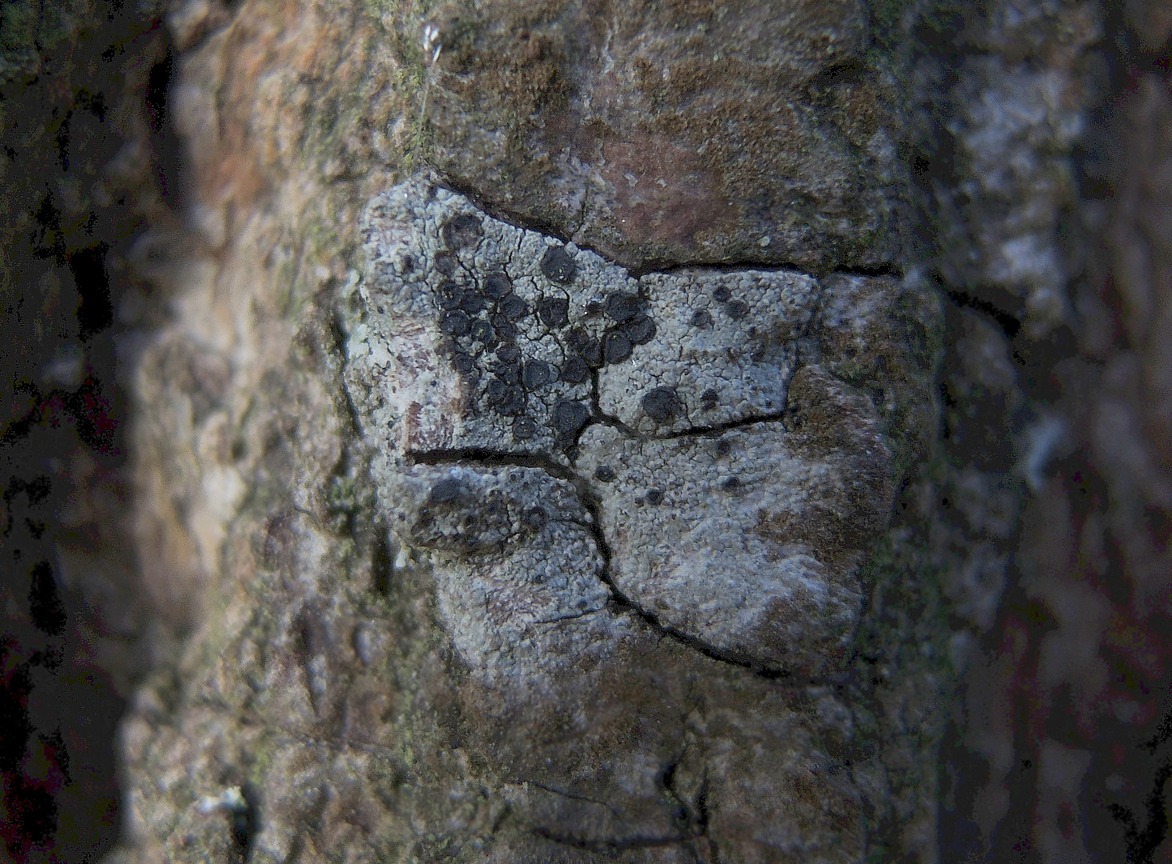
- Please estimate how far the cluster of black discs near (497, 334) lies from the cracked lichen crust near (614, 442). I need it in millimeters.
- approx. 4 mm
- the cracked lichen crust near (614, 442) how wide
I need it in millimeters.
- approx. 14 mm
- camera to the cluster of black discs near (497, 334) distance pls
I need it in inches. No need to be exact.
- approx. 1 in
